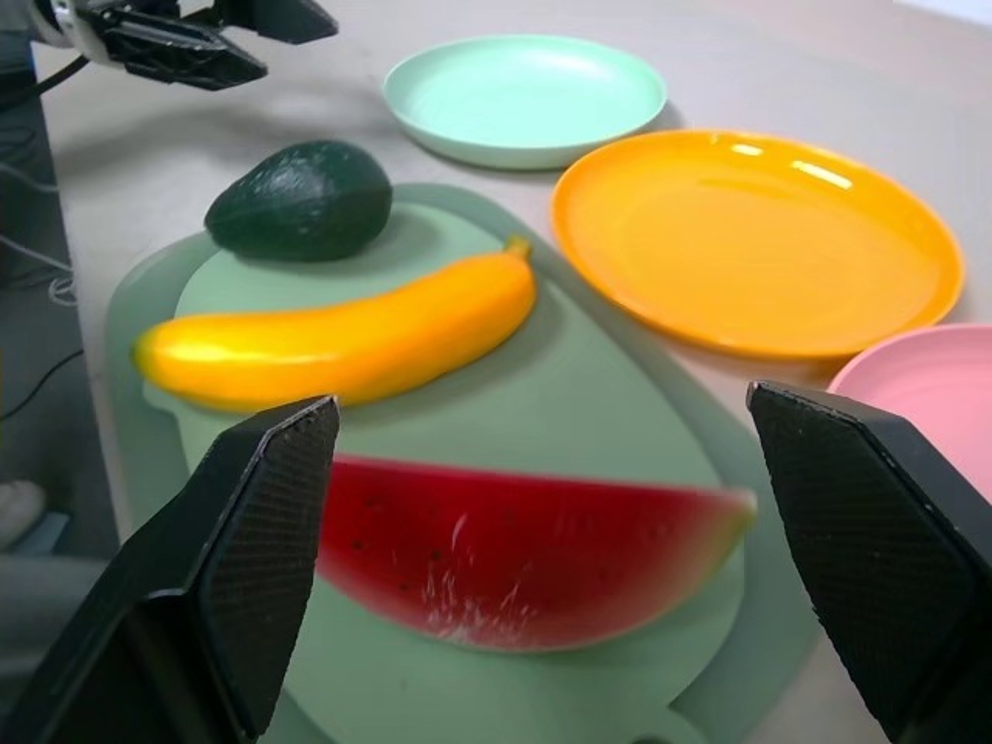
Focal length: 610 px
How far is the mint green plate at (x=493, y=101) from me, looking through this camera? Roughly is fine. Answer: Estimated at 43 cm.
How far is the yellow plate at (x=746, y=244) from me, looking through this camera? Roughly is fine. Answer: Estimated at 31 cm.
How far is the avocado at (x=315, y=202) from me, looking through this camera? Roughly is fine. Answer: Estimated at 27 cm.
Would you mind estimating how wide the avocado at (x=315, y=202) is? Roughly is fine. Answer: About 5 cm, judging by the image.
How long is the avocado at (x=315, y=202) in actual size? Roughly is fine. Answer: Roughly 8 cm.
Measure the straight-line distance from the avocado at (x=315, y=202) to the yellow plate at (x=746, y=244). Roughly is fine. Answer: Roughly 21 cm in a straight line.
